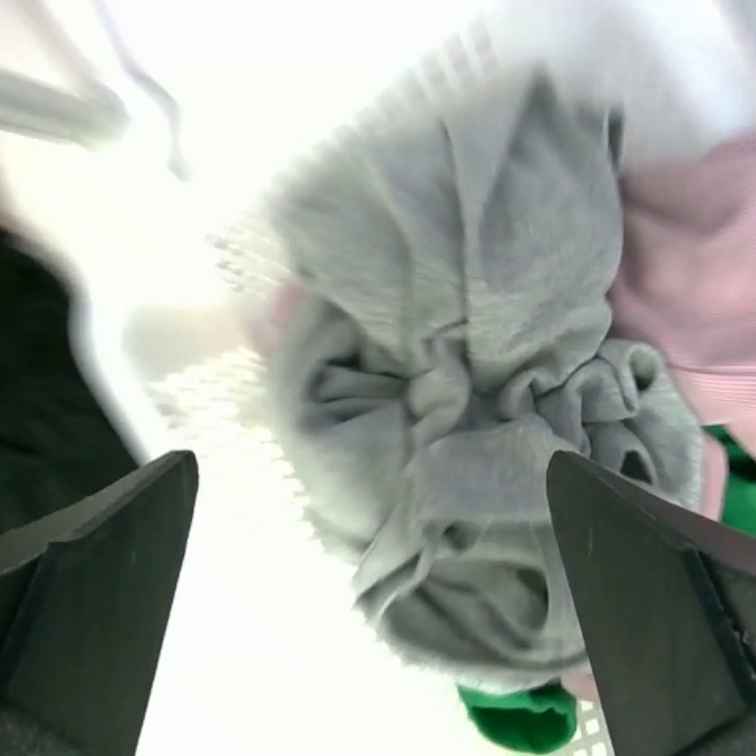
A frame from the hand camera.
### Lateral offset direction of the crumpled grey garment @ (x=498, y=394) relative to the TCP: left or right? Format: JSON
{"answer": "right"}

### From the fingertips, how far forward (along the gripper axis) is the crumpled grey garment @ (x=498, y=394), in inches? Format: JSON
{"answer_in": 2.4}

